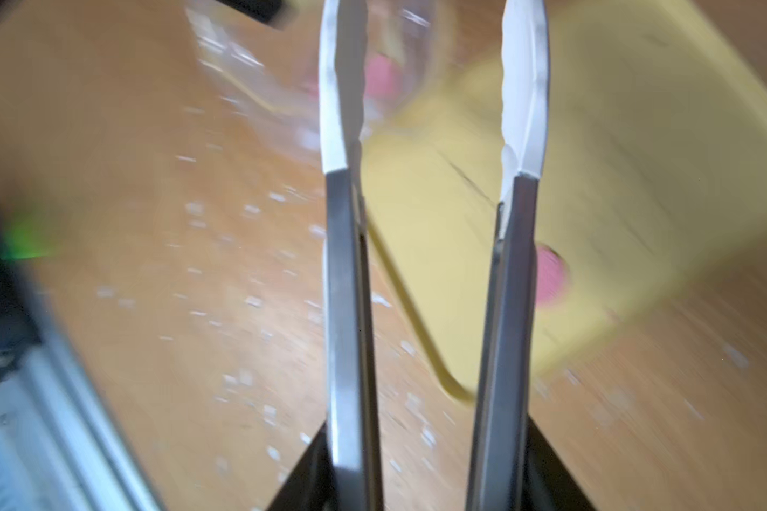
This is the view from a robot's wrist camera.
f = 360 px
You're trying to reach the scratched yellow tray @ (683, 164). Move left or right?
Answer:
Right
Depth reading at the scratched yellow tray?
Answer:
Approximately 26.9cm
Find how much the scratched yellow tray is above or below the end effector axis, per the wrist camera.
Answer:
Up 0.4cm
